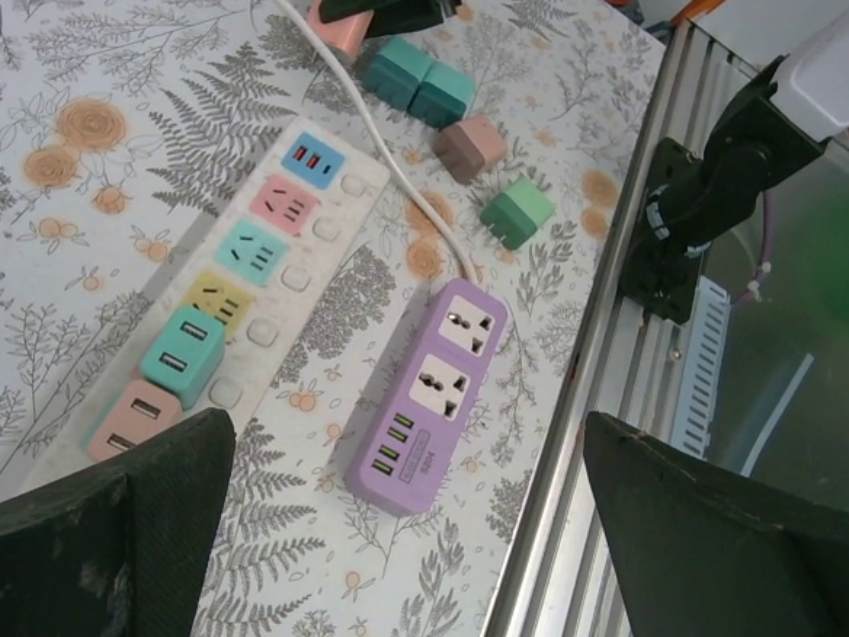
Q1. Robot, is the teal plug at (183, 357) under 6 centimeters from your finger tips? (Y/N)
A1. N

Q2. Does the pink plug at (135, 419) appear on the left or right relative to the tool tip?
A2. From what I can see, left.

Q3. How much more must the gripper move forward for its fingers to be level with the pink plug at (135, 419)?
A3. Roughly 0.055 meters ahead of the tips.

